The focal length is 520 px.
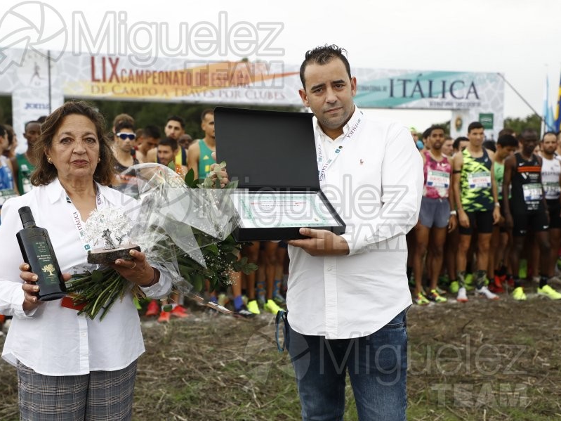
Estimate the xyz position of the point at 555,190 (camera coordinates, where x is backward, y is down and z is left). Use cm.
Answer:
(-768, -30, -401)

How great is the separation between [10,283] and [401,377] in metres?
1.62

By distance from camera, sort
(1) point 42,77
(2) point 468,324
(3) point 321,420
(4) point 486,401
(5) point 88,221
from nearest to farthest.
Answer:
(5) point 88,221 → (3) point 321,420 → (4) point 486,401 → (2) point 468,324 → (1) point 42,77

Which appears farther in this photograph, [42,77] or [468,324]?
[42,77]

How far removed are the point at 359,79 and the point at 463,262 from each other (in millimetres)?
9031

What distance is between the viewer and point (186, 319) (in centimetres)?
573

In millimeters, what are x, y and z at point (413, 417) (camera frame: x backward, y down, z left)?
(-3553, 1407, -901)

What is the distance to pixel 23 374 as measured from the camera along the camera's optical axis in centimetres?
204

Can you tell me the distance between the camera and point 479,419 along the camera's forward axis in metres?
3.55

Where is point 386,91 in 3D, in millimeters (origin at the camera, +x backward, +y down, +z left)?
(-15302, -3477, -3103)

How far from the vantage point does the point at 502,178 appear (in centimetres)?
762

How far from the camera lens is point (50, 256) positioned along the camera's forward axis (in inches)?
75.2

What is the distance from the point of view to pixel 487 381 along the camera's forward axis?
13.6ft

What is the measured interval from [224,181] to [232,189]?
67 millimetres

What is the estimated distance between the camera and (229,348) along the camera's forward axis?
4806 millimetres

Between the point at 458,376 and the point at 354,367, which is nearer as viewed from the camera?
the point at 354,367

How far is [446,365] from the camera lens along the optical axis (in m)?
4.48

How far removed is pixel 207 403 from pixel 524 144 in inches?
223

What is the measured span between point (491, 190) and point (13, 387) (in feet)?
19.7

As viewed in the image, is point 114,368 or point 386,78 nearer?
point 114,368

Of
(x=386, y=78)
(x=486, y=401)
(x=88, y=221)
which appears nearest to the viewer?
(x=88, y=221)

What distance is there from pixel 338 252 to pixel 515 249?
6515mm

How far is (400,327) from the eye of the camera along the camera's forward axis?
2168mm
